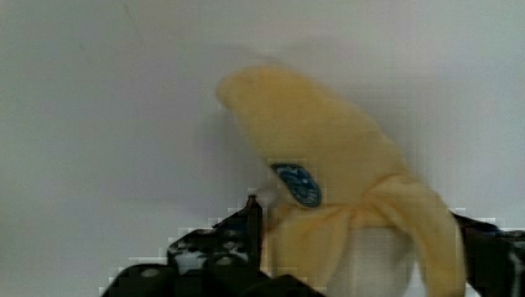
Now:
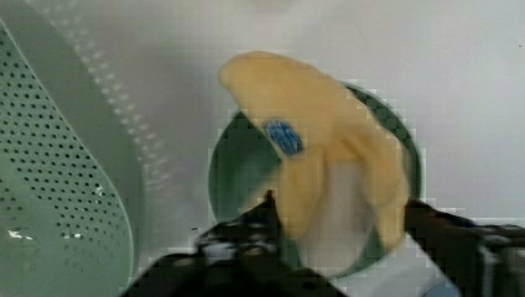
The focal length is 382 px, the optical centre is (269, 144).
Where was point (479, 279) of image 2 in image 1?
on the gripper
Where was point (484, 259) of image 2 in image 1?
on the gripper
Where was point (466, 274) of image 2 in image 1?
on the gripper
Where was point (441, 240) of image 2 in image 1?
on the gripper
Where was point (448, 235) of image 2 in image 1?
on the gripper
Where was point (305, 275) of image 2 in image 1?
on the gripper
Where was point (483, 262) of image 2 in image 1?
on the gripper
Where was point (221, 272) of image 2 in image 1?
on the gripper
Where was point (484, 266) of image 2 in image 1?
on the gripper
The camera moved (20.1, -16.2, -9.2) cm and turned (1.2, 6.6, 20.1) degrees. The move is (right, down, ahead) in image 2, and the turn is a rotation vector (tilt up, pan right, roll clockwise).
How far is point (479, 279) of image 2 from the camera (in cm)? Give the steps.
In image 1: it moves with the camera, so can't triangulate
Depth by eye: about 11.8 cm
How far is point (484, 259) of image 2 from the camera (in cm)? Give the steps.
In image 1: it moves with the camera, so can't triangulate
Depth by eye: about 11.7 cm
